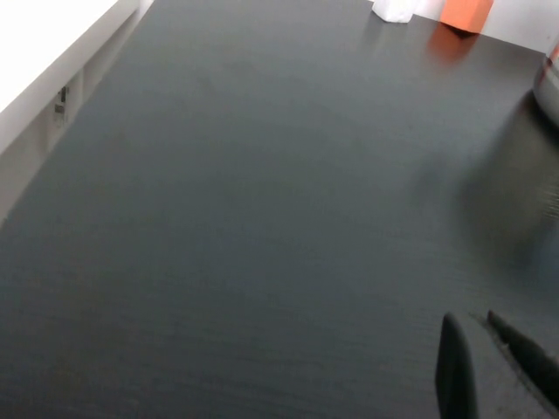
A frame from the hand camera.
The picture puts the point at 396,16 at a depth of 21.3 inches.
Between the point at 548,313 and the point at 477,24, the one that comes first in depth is the point at 548,313.
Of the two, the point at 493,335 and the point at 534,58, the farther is the point at 534,58.
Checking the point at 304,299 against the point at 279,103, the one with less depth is the point at 304,299.
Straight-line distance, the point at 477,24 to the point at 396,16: 4.0 inches.
